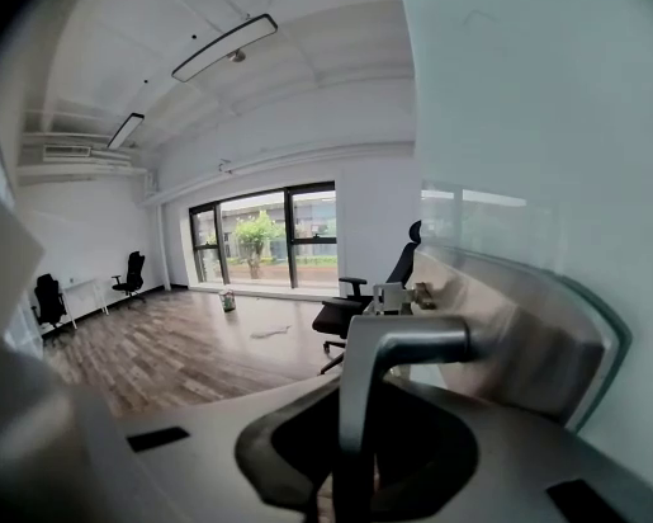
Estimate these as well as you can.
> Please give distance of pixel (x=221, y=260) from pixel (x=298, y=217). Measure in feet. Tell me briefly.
As the crow flies, pixel (x=221, y=260) to pixel (x=298, y=217) is 6.7 ft.
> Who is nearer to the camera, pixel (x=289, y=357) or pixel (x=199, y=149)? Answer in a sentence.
When pixel (x=289, y=357) and pixel (x=199, y=149) are compared by distance to the camera, the closer is pixel (x=289, y=357).
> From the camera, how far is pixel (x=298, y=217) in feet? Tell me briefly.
Pixel (x=298, y=217) is at a depth of 10.5 ft.
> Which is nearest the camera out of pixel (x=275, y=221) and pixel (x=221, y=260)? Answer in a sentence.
Weighing pixel (x=275, y=221) against pixel (x=221, y=260) for camera distance, the nearer is pixel (x=275, y=221).
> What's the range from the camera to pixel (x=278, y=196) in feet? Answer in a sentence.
The estimated depth of pixel (x=278, y=196) from the camera is 10.7 ft.
